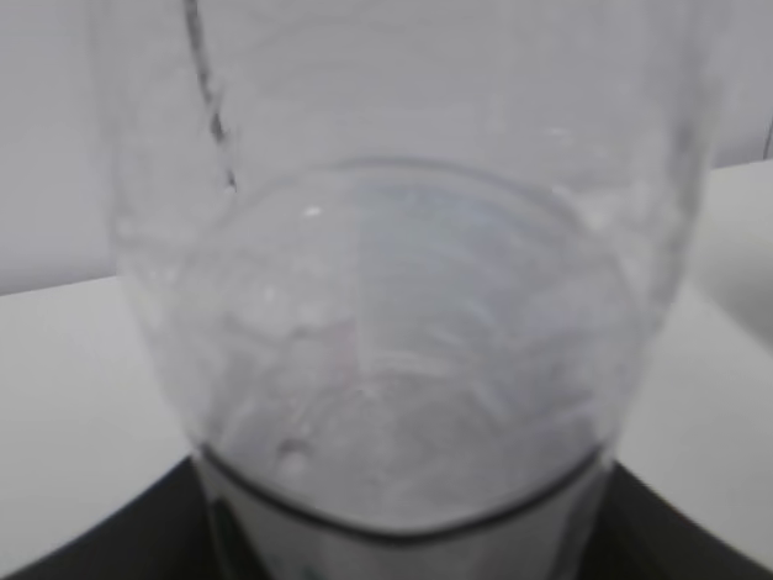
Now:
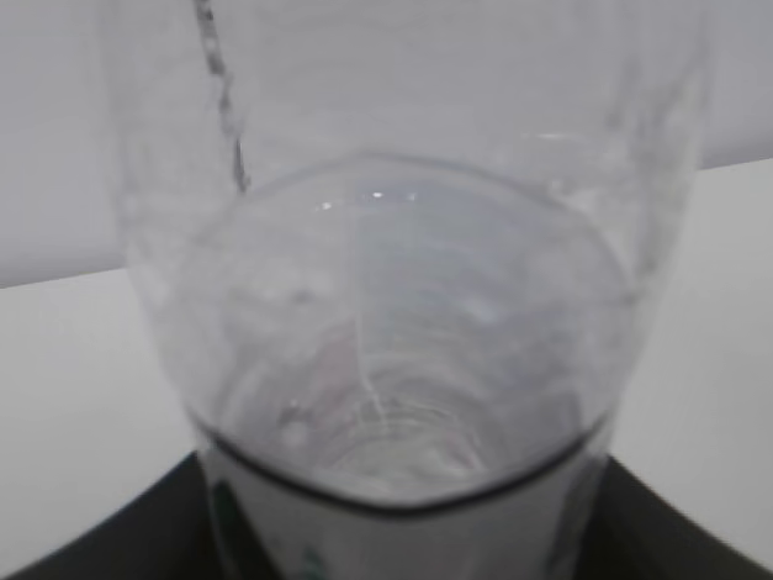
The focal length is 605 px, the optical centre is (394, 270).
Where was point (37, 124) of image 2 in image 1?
[43, 146]
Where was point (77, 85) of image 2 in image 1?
[79, 112]
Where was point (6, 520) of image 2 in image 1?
[37, 499]
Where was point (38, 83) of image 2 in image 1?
[44, 110]
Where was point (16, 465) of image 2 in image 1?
[41, 453]
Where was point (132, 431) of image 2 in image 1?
[141, 422]
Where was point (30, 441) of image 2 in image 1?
[51, 432]
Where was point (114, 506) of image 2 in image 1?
[129, 486]
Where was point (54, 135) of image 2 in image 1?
[59, 155]
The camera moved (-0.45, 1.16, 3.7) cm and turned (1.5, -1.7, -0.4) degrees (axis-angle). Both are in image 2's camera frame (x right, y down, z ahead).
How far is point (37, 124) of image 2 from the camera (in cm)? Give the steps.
Same point in image 1: (43, 146)
Lens distortion: small
Corrected for the turn = (43, 146) rotated by (-1.5, 1.7, 0.4) degrees = (69, 162)
Parallax in y = 162 - 124 = 38 px
Pixels from centre = 162 - 270 = -108 px
Depth = (focal length * move down - pixels from centre * move ahead) / parallax = (605 * 1.16 - (-108) * 3.7) / 38 = (701.8 - (-399.6)) / 38 = 1101.4 / 38 = 29.0 cm
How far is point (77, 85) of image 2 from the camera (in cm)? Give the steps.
Same point in image 1: (79, 112)
Lens distortion: small
Corrected for the turn = (79, 112) rotated by (-1.5, 1.7, 0.4) degrees = (104, 129)
Parallax in y = 129 - 85 = 44 px
Pixels from centre = 129 - 270 = -141 px
Depth = (focal length * move down - pixels from centre * move ahead) / parallax = (605 * 1.16 - (-141) * 3.7) / 44 = (701.8 - (-521.7)) / 44 = 1223.5 / 44 = 27.8 cm
